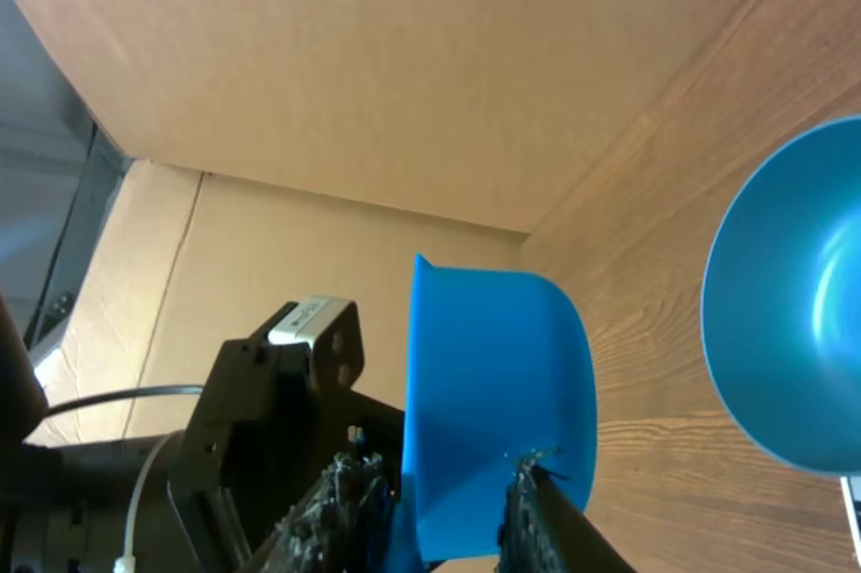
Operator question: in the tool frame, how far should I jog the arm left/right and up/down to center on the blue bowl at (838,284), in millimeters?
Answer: It's 224mm right and 50mm down.
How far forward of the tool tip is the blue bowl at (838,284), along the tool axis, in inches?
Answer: Close to 8.1in.
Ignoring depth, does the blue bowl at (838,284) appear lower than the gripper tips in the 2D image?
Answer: No.
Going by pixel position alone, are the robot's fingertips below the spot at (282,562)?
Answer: No.
